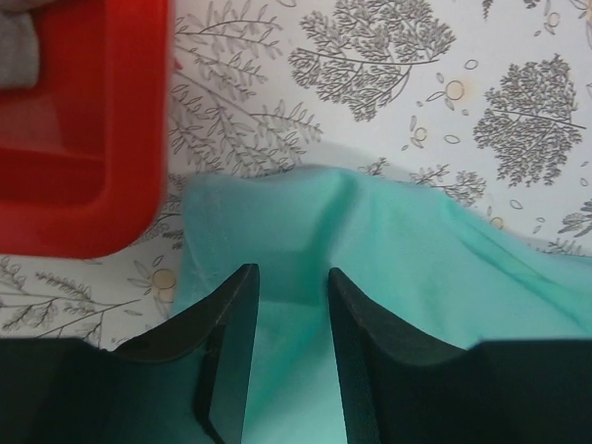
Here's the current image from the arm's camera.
Query: Estimate the true distance between the spot at pixel (317, 49) and the spot at pixel (499, 198).
Result: A straight line from the spot at pixel (317, 49) to the spot at pixel (499, 198) would be 4.6 inches long.
Query: How far into the scene is the spot at pixel (123, 240), counting from the camera?
Result: Along the camera's viewing axis, the spot at pixel (123, 240) is 3.8 inches out.
Query: Does the spot at pixel (588, 232) lie farther from the camera than the spot at pixel (277, 21)? Return a boolean.
Result: true
Query: Estimate the distance from the camera to the spot at pixel (317, 49).
Result: The camera sees the spot at pixel (317, 49) at a depth of 6.6 inches.
Query: Let me know the depth of the spot at pixel (574, 33).
Result: The estimated depth of the spot at pixel (574, 33) from the camera is 7.3 inches.
Query: How much distance lies between the spot at pixel (588, 232) and the spot at pixel (574, 33), point to point?
Result: A straight line from the spot at pixel (588, 232) to the spot at pixel (574, 33) would be 4.0 inches long.
Query: The spot at pixel (24, 11) closer than 3 inches to the lens? Return a boolean.
Result: false
